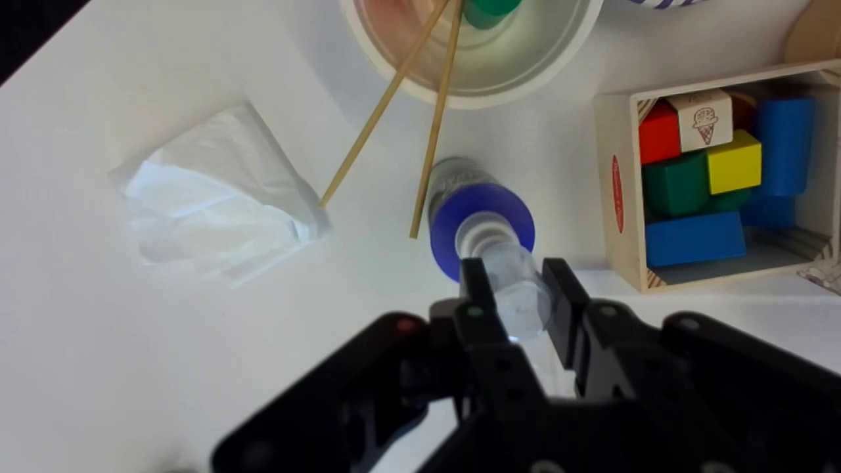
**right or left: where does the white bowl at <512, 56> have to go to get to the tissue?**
Left

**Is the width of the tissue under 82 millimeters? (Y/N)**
N

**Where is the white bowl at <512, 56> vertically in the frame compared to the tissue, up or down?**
Up

